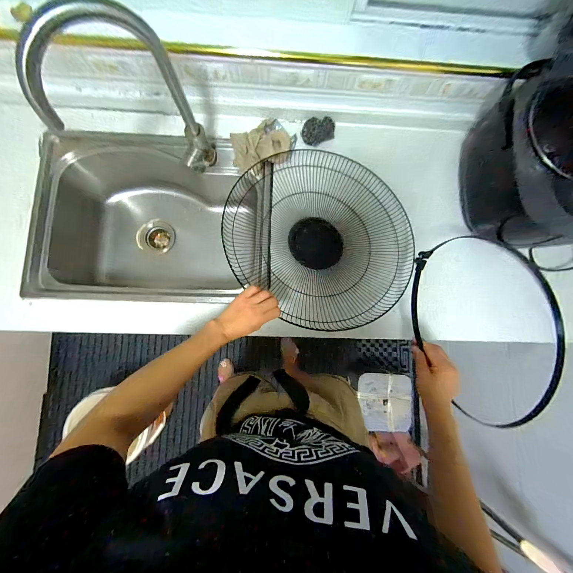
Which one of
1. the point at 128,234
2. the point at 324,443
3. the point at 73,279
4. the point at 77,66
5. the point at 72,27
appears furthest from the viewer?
the point at 128,234

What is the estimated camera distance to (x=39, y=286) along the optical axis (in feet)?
1.929

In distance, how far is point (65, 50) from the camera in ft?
1.747

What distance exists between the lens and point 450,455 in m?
0.406

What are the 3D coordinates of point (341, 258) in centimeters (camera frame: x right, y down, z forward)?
(13.8, -7.0, 63.0)

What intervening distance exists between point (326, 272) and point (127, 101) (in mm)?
659

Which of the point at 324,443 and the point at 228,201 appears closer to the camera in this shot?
the point at 324,443

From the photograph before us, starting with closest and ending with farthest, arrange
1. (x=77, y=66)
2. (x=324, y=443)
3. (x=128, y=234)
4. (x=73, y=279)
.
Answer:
(x=324, y=443), (x=77, y=66), (x=73, y=279), (x=128, y=234)

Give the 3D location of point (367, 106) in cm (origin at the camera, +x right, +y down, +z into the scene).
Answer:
(20.0, -44.5, 62.2)

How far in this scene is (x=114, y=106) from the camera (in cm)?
63.6

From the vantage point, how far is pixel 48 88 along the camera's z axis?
22.44 inches

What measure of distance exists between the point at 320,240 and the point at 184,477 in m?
0.522

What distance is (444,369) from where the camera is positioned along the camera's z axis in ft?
1.473

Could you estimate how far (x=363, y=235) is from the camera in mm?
646

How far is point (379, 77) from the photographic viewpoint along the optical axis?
0.568 metres

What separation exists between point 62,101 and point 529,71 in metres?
1.048

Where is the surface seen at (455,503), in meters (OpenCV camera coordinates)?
(0.257, 0.329, 0.381)

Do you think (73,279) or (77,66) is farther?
(73,279)

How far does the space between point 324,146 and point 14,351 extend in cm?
132.9

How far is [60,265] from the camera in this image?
650 millimetres

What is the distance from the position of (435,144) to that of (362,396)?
98.5 cm

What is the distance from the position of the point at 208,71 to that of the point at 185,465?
741mm

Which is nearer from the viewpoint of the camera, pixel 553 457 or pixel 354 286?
pixel 354 286
